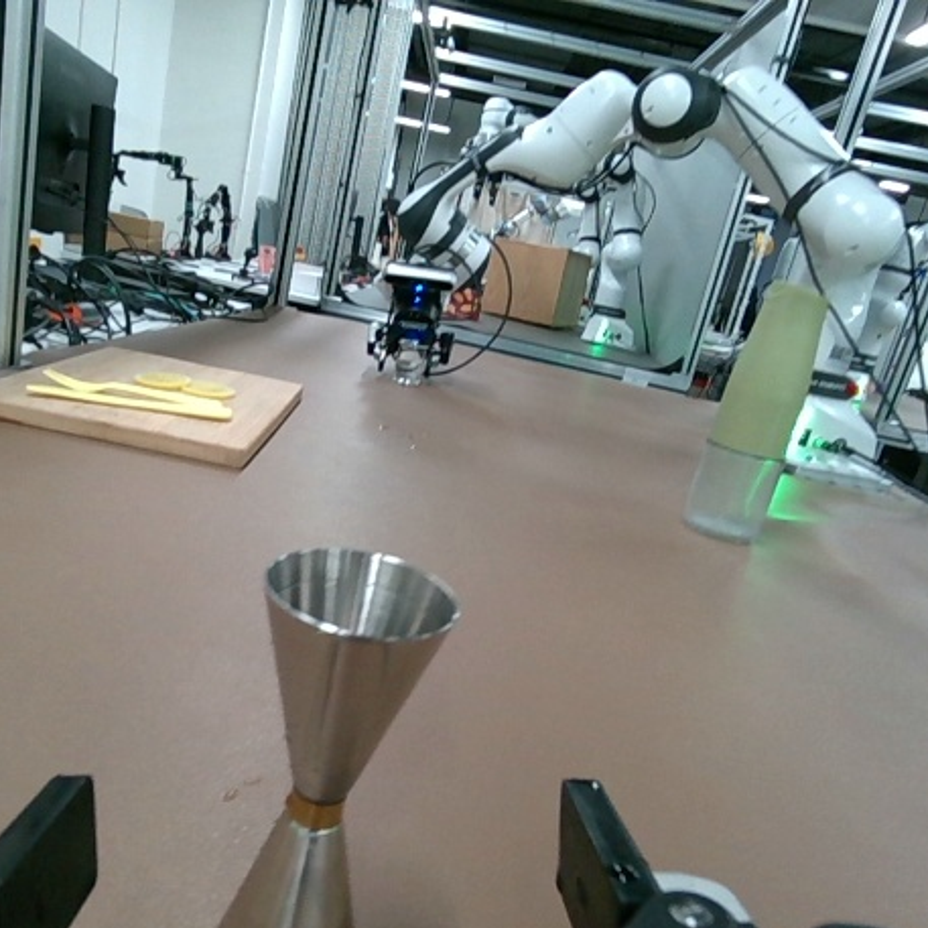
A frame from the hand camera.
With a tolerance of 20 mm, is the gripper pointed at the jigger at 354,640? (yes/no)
No

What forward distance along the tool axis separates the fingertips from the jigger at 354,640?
0.007 m

